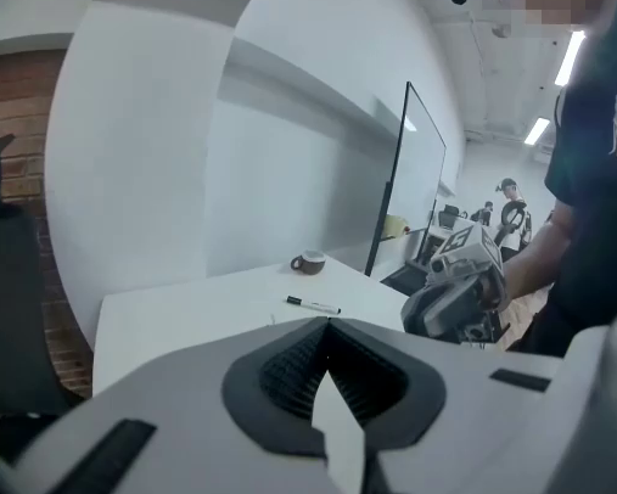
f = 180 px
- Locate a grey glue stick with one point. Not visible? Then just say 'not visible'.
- not visible
